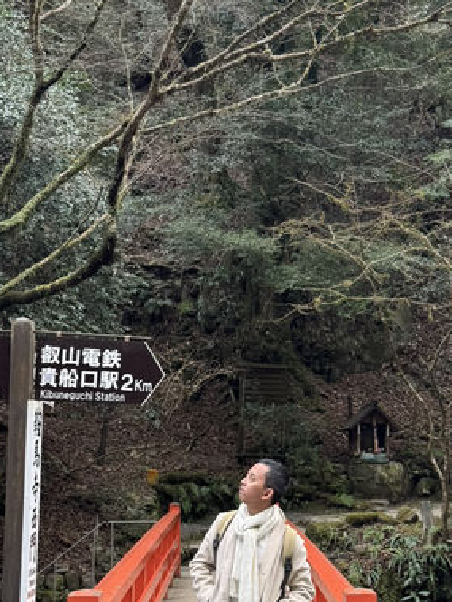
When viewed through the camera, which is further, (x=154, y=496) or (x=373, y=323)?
(x=373, y=323)

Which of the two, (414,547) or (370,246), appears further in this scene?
(370,246)

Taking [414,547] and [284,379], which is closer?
[414,547]

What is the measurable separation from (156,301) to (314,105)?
5.79 m

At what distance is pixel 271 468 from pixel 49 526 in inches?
386

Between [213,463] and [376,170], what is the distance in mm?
6567

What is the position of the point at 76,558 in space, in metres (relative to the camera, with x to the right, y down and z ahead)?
(-2.27, 3.94, 12.79)

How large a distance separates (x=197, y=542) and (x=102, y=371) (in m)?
9.71

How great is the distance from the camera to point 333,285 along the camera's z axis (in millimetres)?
14353

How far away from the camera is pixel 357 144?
1560 centimetres

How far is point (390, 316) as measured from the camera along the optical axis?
58.0 ft

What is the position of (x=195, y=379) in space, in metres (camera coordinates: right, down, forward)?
(-0.59, 1.57, 16.80)

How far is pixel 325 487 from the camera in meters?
15.9

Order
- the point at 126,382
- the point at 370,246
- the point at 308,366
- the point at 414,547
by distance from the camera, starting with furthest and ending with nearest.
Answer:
1. the point at 308,366
2. the point at 370,246
3. the point at 414,547
4. the point at 126,382

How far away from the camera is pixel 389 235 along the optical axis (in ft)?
49.8

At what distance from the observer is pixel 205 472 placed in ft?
52.6

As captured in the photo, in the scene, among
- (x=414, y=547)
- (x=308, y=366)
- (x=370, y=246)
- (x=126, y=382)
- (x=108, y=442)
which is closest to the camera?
(x=126, y=382)

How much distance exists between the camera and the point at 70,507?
14.0 meters

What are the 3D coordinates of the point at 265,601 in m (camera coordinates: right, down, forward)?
(0.20, 1.55, 4.26)

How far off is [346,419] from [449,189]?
5859 mm

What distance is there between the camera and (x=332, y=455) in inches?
678

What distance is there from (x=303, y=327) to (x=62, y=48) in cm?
882

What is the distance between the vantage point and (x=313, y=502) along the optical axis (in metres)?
15.6
